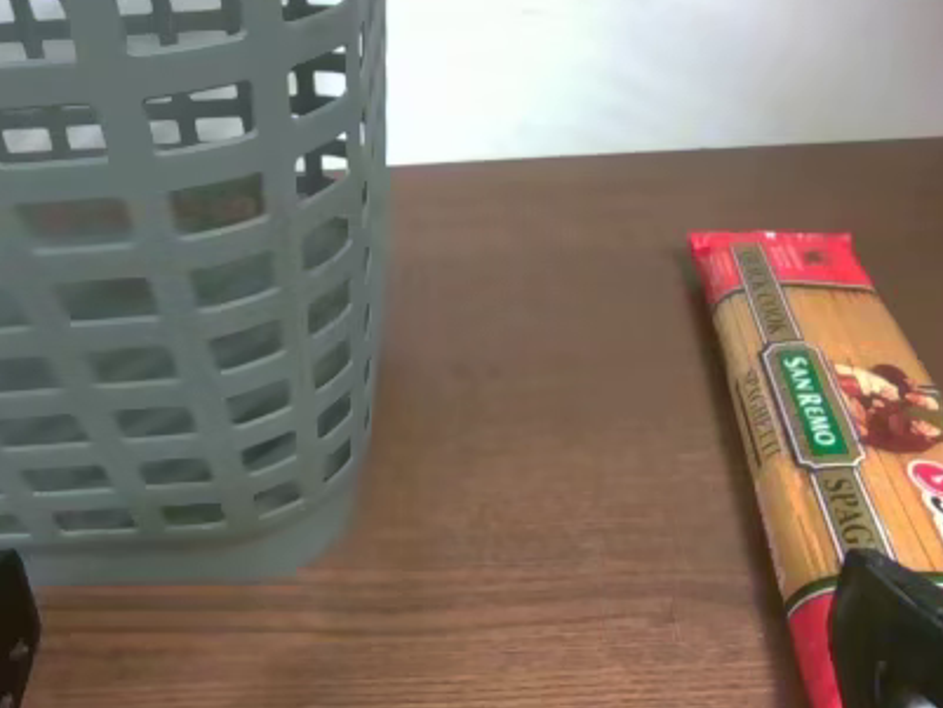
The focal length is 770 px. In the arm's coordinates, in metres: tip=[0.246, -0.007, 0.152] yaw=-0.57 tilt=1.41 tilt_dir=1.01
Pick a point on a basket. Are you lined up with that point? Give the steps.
Basket: at (41, 184)
Spot straight below the gripper: below the image
Offset right in the image ≈ -0.091 m
Offset up in the image ≈ 0.099 m
Image right, in the arm's axes = (cos(yaw), sin(yaw)) = (cos(-0.57), sin(-0.57)) = (0.842, -0.540)
Image up, in the arm's axes = (-sin(yaw), cos(yaw)) = (0.540, 0.842)
Move = offset right × image right + offset up × image up = -0.091 × (0.842, -0.540) + 0.099 × (0.540, 0.842) = (-0.023, 0.132) m
New position = tip + move = (0.246, -0.007) + (-0.023, 0.132) = (0.223, 0.125) m
Distance to move = √((-0.023)² + 0.132²) = 0.134 m
Lined up (within 0.02 m)? 0.134 ≥ 0.02, so no
